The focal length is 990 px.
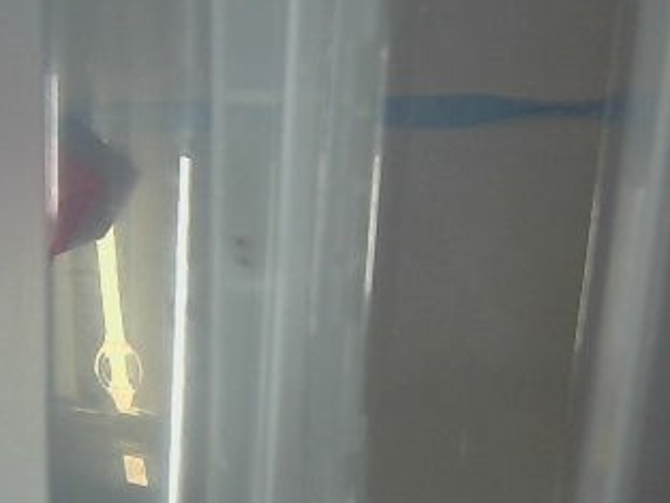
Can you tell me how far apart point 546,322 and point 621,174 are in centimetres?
4.9

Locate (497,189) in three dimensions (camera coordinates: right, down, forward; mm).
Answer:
(49, -19, 306)

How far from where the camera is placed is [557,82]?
297mm

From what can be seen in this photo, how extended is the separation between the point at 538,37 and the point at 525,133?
28 mm

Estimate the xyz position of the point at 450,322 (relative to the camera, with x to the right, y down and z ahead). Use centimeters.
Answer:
(3.6, 2.2, 31.5)

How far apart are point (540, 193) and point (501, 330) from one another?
44 millimetres

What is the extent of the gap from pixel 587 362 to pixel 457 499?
62 millimetres

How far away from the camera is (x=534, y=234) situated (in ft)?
1.002

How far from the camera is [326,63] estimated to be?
309mm

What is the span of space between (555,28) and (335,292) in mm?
103

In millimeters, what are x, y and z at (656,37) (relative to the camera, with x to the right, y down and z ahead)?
(89, -60, 287)

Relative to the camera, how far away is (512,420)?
1.035 feet

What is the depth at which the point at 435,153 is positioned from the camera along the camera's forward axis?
1.010ft

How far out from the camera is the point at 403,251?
1.033 feet

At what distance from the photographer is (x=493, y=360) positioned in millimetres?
314

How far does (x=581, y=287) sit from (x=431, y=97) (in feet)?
0.240

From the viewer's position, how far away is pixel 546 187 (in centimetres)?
30.2

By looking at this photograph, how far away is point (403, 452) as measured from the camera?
0.325m
